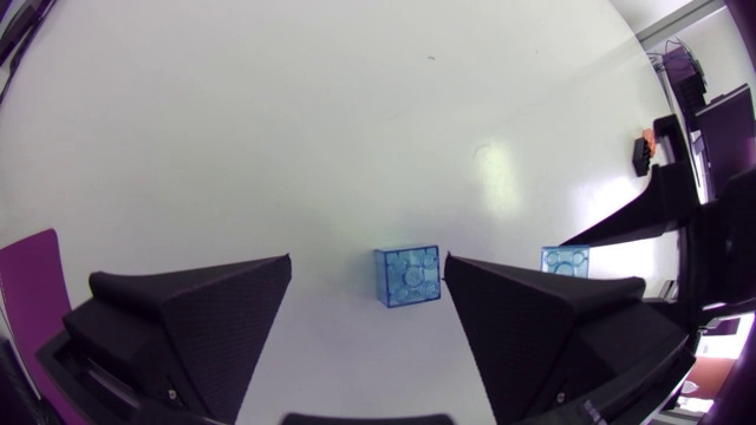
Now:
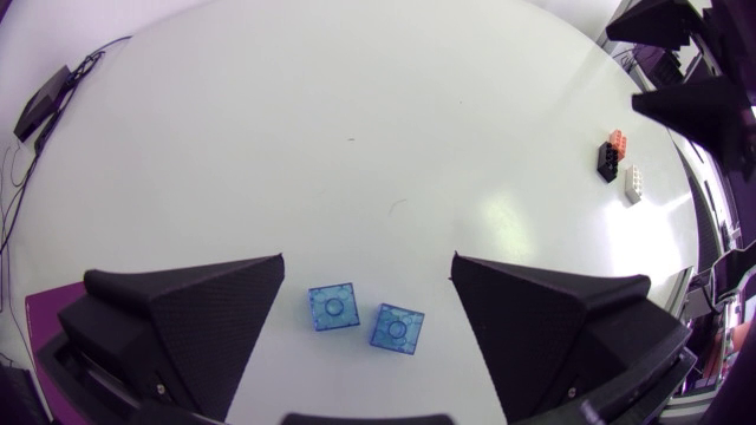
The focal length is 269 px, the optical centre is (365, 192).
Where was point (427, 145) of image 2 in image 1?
[509, 87]
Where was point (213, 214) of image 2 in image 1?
[233, 129]
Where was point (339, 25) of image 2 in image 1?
out of view
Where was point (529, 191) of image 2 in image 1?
[587, 165]
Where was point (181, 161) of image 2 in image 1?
[188, 53]
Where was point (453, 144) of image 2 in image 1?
[531, 93]
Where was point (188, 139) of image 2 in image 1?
[200, 26]
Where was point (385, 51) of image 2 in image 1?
out of view
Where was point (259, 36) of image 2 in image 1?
out of view
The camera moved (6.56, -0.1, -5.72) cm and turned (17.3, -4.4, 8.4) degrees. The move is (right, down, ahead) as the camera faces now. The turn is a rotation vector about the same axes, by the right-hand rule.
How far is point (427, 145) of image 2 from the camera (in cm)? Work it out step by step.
In image 1: (509, 87)
Lens distortion: too large to triangulate
Estimated depth ~ 26.0 cm
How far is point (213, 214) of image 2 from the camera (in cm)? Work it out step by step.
In image 1: (233, 129)
Lens distortion: too large to triangulate
Estimated depth ~ 21.0 cm
